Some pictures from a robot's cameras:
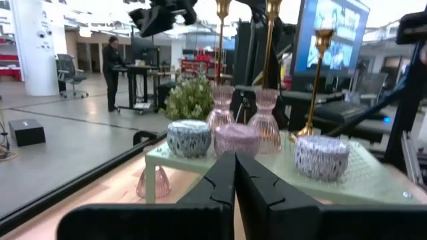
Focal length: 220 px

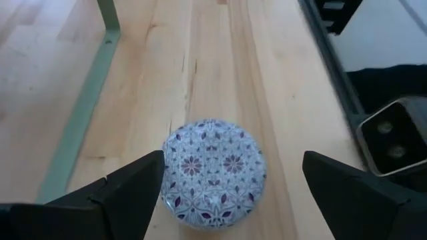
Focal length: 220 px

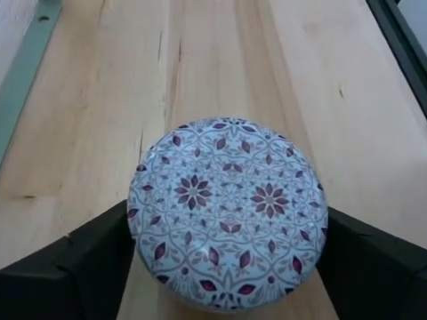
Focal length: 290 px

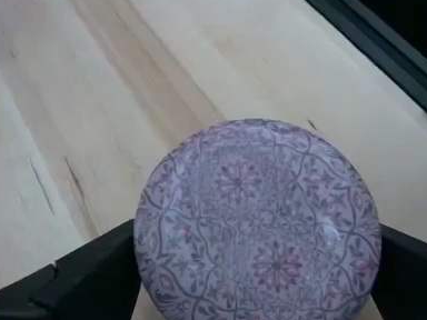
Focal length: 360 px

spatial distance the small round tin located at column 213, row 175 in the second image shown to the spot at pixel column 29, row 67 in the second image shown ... 0.2 m
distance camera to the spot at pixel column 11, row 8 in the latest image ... 0.2 m
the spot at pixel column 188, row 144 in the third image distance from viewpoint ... 0.1 m
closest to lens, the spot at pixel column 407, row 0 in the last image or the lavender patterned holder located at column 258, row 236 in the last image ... The lavender patterned holder located at column 258, row 236 in the last image
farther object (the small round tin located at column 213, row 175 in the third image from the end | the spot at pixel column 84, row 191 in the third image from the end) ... The small round tin located at column 213, row 175 in the third image from the end
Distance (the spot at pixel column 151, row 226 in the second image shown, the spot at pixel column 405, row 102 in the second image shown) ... 0.2 m
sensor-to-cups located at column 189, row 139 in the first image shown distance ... 0.3 m
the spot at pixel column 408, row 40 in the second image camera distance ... 1.5 m
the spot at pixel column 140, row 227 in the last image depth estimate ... 0.1 m
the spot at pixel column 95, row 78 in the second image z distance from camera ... 0.2 m
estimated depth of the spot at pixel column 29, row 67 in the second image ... 0.2 m
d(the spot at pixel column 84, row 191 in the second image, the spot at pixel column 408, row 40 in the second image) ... 2.0 m
